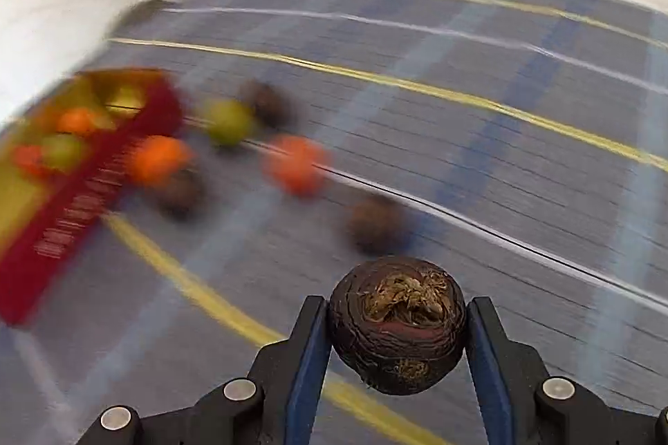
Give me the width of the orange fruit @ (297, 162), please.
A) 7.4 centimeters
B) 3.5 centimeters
B) 3.5 centimeters
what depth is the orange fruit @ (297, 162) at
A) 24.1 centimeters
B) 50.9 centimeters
A) 24.1 centimeters
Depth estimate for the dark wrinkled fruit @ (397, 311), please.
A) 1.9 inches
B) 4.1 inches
B) 4.1 inches
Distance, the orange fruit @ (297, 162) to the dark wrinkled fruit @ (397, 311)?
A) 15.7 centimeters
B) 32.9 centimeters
A) 15.7 centimeters
